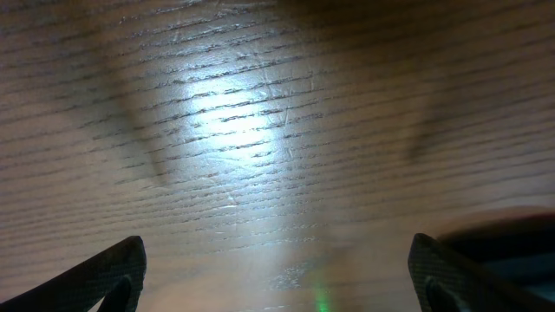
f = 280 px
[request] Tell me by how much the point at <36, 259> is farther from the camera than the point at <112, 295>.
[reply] 5.3 cm, approximately.
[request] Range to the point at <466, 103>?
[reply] Around 9.3 cm.
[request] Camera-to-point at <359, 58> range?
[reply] Close to 8.1 cm.
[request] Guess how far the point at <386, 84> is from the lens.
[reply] Close to 8.7 cm.
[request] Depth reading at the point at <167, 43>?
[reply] 7.5 cm or so.
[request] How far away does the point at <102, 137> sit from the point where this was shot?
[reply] The camera is 9.2 cm from the point at <102, 137>.
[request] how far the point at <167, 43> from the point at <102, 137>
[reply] Estimated: 4.1 cm.
